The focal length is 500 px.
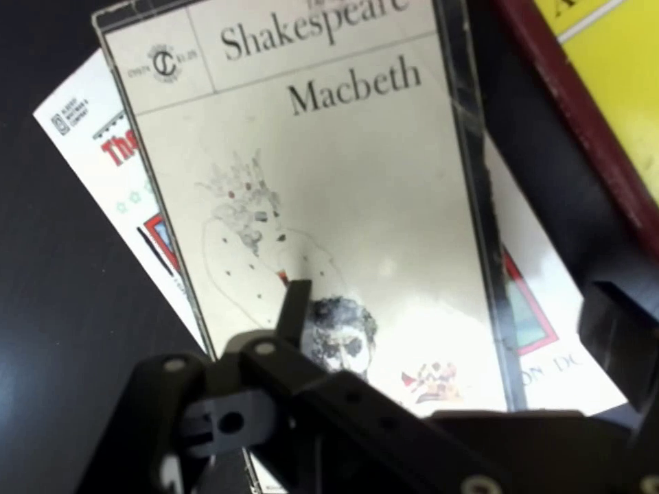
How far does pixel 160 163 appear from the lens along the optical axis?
0.18 meters

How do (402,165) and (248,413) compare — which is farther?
(402,165)

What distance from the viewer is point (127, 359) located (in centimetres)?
22.7

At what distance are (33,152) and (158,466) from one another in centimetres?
17.1

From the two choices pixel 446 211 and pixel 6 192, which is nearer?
pixel 446 211

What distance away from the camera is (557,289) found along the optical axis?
6.57 inches

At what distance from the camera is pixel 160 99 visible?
173 millimetres

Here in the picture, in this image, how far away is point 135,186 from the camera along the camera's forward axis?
0.650ft

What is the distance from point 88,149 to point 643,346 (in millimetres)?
198

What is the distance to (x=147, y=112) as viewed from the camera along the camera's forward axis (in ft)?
0.57

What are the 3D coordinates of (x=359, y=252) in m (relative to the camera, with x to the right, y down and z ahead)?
(0.010, 0.002, 0.174)

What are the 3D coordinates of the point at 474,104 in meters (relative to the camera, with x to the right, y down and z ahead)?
(0.044, -0.044, 0.153)

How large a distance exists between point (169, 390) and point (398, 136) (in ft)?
0.33

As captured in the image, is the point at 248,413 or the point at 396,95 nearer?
the point at 248,413

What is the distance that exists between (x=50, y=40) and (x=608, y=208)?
0.20m

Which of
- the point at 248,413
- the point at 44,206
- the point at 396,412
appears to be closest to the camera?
the point at 396,412

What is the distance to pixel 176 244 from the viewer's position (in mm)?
189

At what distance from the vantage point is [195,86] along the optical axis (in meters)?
0.17

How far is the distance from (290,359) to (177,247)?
0.10 m

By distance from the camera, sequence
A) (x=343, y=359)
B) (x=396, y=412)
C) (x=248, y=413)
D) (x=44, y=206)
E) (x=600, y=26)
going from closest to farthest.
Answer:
(x=396, y=412) → (x=248, y=413) → (x=600, y=26) → (x=343, y=359) → (x=44, y=206)

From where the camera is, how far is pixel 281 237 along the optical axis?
0.585 feet

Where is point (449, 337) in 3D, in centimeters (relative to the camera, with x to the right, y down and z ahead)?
(4.3, 3.2, 17.7)

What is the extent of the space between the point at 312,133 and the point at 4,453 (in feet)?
0.79
